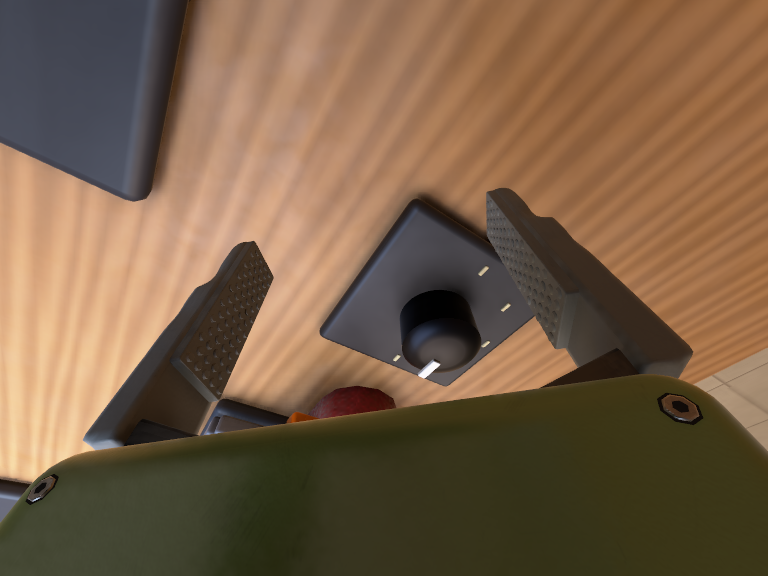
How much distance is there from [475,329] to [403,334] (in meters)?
0.046

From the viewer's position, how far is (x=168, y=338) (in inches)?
3.76

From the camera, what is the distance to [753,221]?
0.648 feet

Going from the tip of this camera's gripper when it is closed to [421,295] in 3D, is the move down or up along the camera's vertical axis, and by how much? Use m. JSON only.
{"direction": "down", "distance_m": 0.028}

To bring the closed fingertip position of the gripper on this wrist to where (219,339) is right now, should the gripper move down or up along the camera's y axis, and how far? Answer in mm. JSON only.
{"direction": "down", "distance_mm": 41}

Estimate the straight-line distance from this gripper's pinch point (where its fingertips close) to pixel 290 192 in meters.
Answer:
0.069

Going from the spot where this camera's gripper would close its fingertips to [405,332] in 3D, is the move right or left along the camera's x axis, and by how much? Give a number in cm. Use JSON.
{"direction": "right", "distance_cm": 2.0}

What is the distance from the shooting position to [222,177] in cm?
17.5

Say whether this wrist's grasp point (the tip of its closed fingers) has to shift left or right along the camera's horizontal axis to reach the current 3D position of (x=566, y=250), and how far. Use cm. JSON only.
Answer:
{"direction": "right", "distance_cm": 5.8}

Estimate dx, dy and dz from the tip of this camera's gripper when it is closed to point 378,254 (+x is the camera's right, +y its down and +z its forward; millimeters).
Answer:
(2, 2, 52)

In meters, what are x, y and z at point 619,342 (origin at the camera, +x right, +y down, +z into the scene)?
(0.049, 0.011, 0.064)

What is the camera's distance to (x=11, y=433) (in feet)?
1.103

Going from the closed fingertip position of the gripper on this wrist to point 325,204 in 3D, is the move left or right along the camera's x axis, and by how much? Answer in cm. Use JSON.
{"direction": "left", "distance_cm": 2.9}

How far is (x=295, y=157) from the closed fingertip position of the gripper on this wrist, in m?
0.069

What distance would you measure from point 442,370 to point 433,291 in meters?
0.054

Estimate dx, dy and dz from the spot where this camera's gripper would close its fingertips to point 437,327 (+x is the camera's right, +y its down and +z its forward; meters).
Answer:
(0.038, 0.047, 0.045)

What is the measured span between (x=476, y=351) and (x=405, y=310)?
0.176 feet

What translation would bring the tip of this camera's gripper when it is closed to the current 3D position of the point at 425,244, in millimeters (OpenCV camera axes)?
(31, -4, 46)

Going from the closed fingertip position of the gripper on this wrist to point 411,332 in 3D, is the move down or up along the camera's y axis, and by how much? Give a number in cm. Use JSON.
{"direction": "down", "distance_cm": 5.1}

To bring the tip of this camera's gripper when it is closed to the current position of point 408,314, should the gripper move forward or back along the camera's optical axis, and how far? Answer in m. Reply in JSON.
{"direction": "forward", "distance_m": 0.064}
